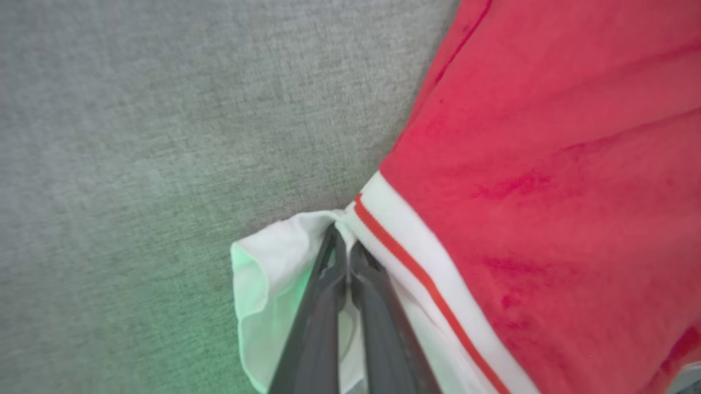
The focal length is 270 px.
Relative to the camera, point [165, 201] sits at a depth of 9.2 centimetres.
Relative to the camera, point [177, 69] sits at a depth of 9.1 centimetres.
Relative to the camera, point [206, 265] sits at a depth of 9.5 centimetres.
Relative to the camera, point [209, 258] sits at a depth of 9.5 centimetres.
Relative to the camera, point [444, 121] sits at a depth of 10.3 centimetres.
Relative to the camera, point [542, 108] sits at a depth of 10.7 centimetres.
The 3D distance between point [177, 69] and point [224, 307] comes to 8.6 centimetres.
